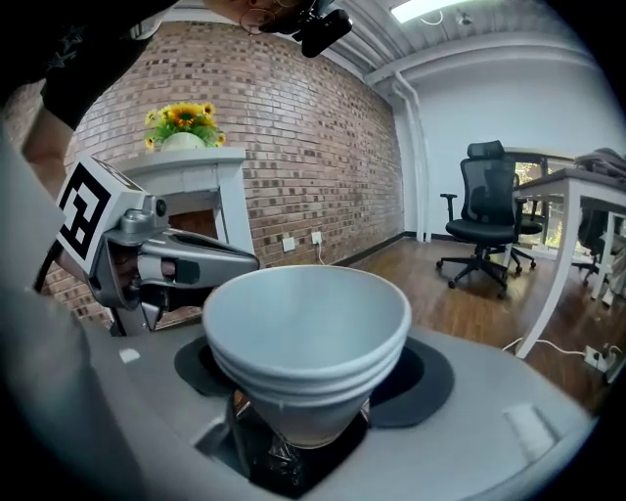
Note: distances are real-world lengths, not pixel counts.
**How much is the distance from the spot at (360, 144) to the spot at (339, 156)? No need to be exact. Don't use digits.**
three hundred ninety-two millimetres

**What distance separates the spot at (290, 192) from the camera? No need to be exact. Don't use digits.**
nine hundred twenty-seven millimetres

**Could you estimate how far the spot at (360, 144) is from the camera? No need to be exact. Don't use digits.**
one thousand two hundred ninety-seven millimetres

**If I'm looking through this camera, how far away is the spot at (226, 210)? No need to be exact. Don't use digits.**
two hundred fifty-five millimetres

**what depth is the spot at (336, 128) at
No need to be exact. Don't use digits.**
one thousand ninety-two millimetres

